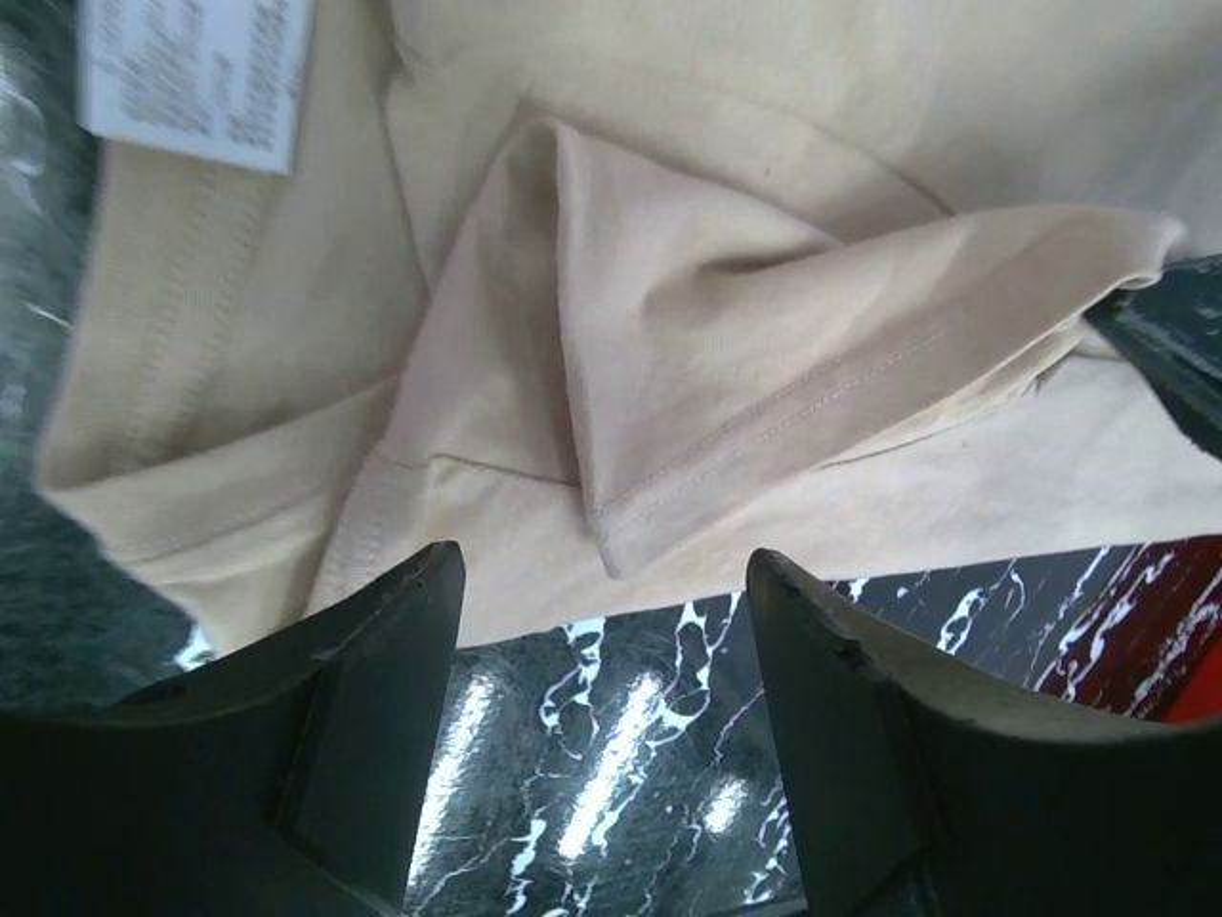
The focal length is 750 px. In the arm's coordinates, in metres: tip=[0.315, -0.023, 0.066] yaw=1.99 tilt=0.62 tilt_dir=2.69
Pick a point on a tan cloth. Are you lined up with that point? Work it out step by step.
Tan cloth: pixel (718, 329)
Where the gripper would land, going straight down: (534, 484)
Offset right in the picture ≈ 0.047 m
Offset up in the picture ≈ 0.033 m
Picture right, in the arm's axes = (cos(yaw), sin(yaw)) = (cos(1.99), sin(1.99)) = (-0.407, 0.913)
Picture up, in the arm's axes = (-sin(yaw), cos(yaw)) = (-0.913, -0.407)
Move = offset right × picture right + offset up × picture up = 0.047 × (-0.407, 0.913) + 0.033 × (-0.913, -0.407) = (-0.049, 0.029) m
Target = tip + move = (0.315, -0.023) + (-0.049, 0.029) = (0.266, 0.006) m
Distance to move = √((-0.049)² + 0.029²) = 0.057 m
Lined up (within 0.02 m)? 0.057 ≥ 0.02, so no
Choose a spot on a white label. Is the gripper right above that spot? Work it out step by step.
White label: pixel (197, 77)
Where the gripper would land, going straight down: (534, 484)
Offset right in the picture ≈ -0.054 m
Offset up in the picture ≈ 0.085 m
Picture right, in the arm's axes = (cos(yaw), sin(yaw)) = (cos(1.99), sin(1.99)) = (-0.407, 0.913)
Picture up, in the arm's axes = (-sin(yaw), cos(yaw)) = (-0.913, -0.407)
Move = offset right × picture right + offset up × picture up = -0.054 × (-0.407, 0.913) + 0.085 × (-0.913, -0.407) = (-0.056, -0.084) m
Target = tip + move = (0.315, -0.023) + (-0.056, -0.084) = (0.259, -0.107) m
Distance to move = √((-0.056)² + (-0.084)²) = 0.101 m
Lined up (within 0.02 m)? 0.101 ≥ 0.02, so no
